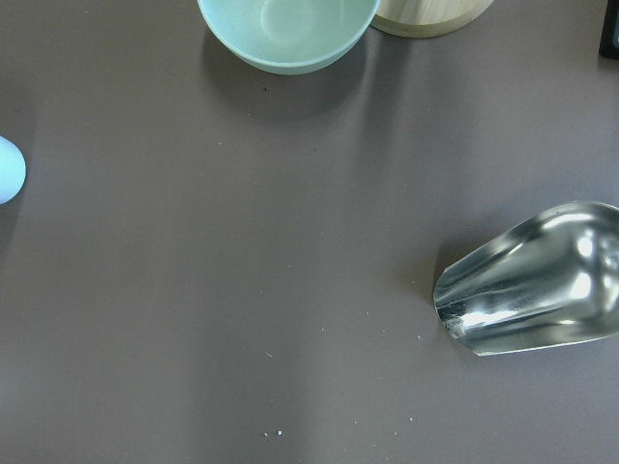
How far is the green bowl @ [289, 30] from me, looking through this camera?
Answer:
Around 36.8 centimetres.
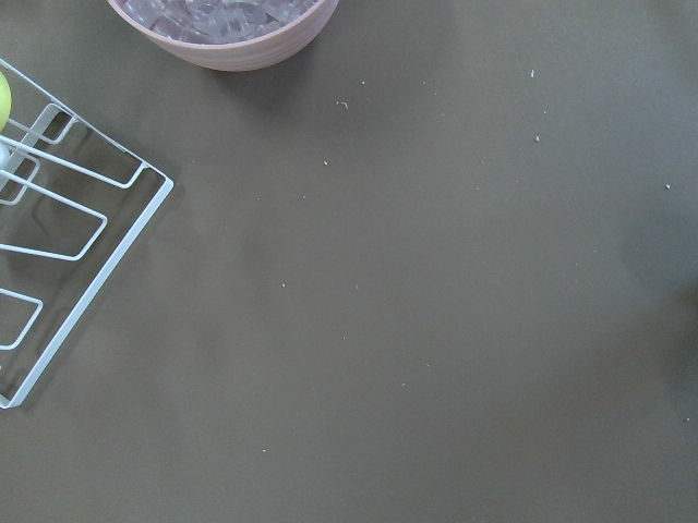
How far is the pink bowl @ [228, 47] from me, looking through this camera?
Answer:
Around 35.5 centimetres.
